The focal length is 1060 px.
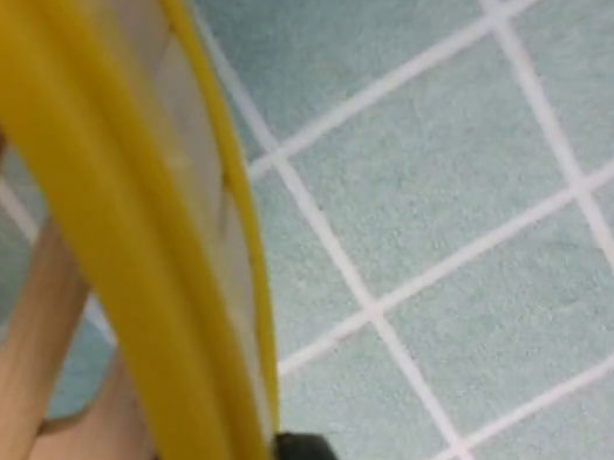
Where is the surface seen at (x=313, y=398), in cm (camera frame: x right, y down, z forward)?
(0.1, 3.5, 21.9)

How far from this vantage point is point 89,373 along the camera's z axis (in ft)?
0.644

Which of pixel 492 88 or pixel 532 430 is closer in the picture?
pixel 492 88

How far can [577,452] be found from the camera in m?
0.236

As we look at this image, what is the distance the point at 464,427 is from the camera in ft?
0.748

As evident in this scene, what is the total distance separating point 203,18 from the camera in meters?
0.186

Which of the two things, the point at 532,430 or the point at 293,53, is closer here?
the point at 293,53

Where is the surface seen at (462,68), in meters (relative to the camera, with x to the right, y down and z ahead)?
(0.029, -0.030, 0.200)

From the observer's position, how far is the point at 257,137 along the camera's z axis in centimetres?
19.7

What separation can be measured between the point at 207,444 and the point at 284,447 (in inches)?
1.41

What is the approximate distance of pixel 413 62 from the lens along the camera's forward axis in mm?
198

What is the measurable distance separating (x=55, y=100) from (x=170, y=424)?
0.084 feet

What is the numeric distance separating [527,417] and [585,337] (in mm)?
21

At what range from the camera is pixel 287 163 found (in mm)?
200

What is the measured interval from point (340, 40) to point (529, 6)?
0.035 m

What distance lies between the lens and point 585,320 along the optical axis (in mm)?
225

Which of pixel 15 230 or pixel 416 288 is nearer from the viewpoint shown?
pixel 15 230

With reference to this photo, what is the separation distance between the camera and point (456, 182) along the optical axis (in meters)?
0.208

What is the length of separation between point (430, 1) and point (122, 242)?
0.458 ft

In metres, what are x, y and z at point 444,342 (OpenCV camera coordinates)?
(0.028, 0.023, 0.220)

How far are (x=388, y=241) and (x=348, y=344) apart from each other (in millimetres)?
23
